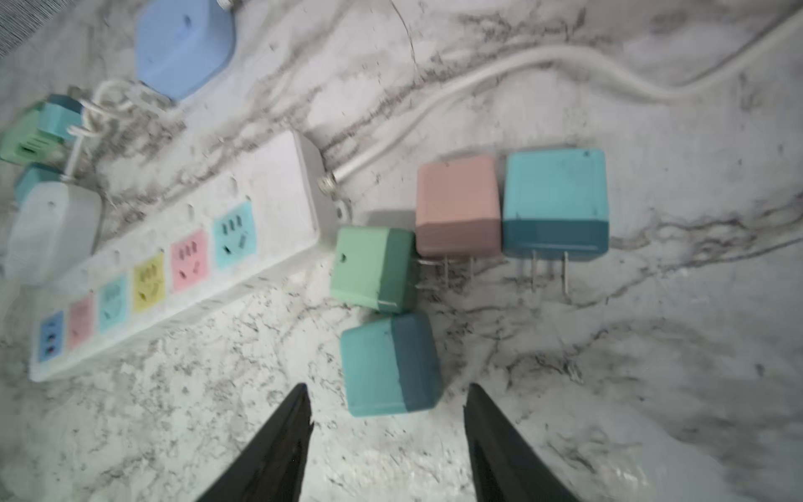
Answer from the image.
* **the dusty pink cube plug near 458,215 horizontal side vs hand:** right
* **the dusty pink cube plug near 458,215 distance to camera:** 6in
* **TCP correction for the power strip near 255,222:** 4in to the left, 1in up
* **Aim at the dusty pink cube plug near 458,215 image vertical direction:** up
